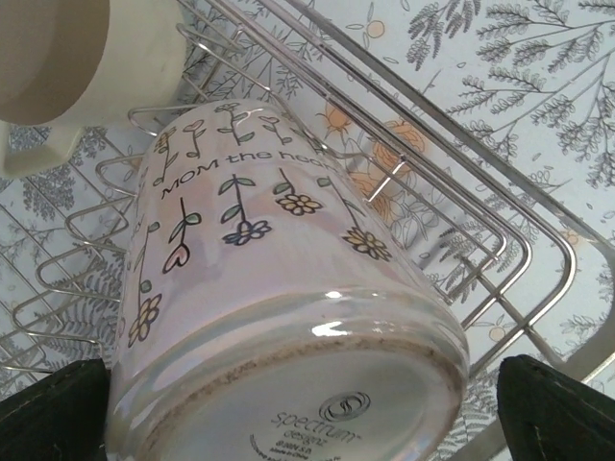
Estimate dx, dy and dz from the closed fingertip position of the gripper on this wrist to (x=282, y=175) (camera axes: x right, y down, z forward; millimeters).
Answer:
(-5, -48, 12)

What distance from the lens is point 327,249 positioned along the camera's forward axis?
0.278 feet

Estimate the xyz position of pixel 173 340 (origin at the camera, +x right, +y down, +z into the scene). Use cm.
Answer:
(-2.4, 2.0, 7.4)

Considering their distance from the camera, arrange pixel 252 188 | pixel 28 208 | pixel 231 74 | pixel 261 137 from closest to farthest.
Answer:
pixel 252 188 → pixel 261 137 → pixel 231 74 → pixel 28 208

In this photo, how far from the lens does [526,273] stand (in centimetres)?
22.5

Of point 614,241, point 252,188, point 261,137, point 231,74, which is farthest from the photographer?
point 231,74

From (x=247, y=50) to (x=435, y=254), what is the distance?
160 mm

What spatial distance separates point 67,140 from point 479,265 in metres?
0.238

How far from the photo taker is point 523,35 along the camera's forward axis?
20.8 cm

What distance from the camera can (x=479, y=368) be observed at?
0.229m

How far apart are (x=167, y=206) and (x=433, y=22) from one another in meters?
0.180

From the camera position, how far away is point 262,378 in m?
0.074

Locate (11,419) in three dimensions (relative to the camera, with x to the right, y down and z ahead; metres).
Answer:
(-0.047, 0.030, 0.064)

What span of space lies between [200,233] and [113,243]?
0.222 m

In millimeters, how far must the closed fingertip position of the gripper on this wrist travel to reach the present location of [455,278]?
162

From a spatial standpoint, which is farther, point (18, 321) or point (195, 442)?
point (18, 321)

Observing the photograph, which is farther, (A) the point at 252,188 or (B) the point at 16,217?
(B) the point at 16,217

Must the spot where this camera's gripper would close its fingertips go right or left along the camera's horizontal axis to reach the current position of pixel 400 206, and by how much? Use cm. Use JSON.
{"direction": "right", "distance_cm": 5.3}

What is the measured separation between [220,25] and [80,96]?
0.361 feet

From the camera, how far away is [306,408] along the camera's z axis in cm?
8.6

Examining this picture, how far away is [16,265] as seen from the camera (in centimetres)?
31.0

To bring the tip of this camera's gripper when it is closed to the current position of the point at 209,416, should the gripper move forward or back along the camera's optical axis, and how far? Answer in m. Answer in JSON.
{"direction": "back", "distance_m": 0.019}

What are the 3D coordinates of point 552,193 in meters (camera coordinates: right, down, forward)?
(0.125, -0.019, 0.216)

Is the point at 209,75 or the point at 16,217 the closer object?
the point at 209,75

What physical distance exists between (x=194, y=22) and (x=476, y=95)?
0.551 ft

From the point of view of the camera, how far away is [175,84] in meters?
0.223

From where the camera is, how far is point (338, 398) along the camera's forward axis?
0.087 meters
